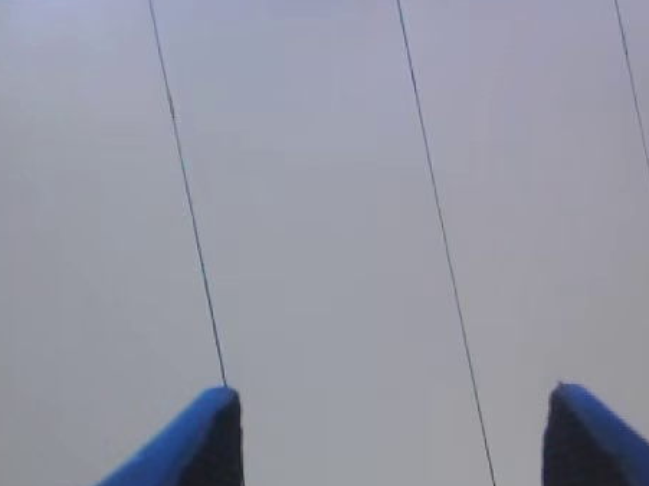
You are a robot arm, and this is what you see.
Input: What's the distance to the spot at pixel 269,281 from the camera position in centimeters?
Output: 110.1 centimeters
Input: what depth is the spot at pixel 396,46 at
[centimeters]
Output: 113.6 centimeters
Input: camera to the spot at pixel 310,319 distance pls
[centimeters]
Output: 110.5 centimeters
Input: Give me the direct distance from the spot at pixel 396,46 to the spot at pixel 310,319. [centimeters]
Output: 45.8 centimeters
Input: Estimate the camera's range to the spot at pixel 582,292. [centimeters]
Output: 115.2 centimeters
